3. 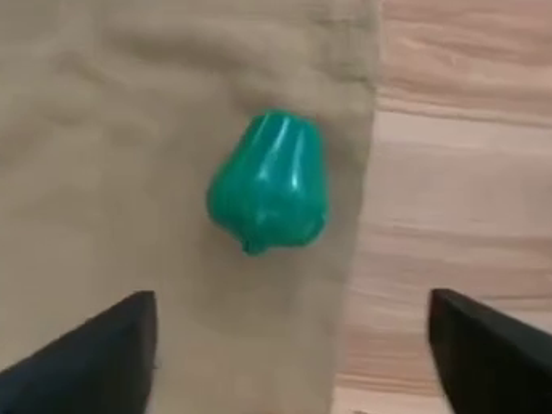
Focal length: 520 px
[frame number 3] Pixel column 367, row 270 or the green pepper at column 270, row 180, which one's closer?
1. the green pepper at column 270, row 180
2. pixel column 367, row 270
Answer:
1
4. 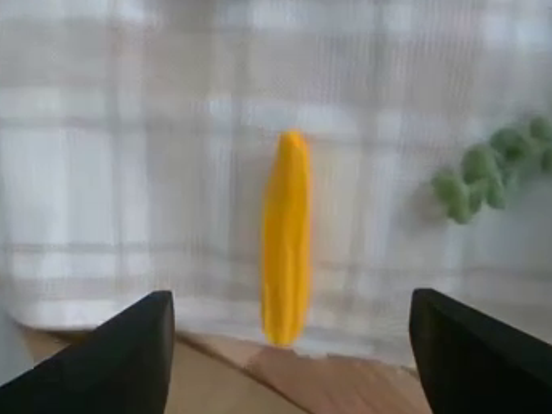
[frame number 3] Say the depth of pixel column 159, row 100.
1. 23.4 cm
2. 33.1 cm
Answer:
1
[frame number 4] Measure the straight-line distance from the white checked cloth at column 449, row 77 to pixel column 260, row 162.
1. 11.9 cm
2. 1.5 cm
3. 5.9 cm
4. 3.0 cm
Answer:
3
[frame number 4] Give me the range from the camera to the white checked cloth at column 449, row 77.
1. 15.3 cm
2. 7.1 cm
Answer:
1
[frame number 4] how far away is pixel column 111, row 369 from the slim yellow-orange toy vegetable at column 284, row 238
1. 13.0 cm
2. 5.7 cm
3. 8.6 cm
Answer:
3
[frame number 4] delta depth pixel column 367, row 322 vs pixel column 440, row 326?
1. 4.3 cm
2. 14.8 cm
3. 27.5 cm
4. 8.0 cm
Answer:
4
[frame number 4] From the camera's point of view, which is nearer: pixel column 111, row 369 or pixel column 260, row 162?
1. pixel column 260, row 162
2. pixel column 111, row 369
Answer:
2
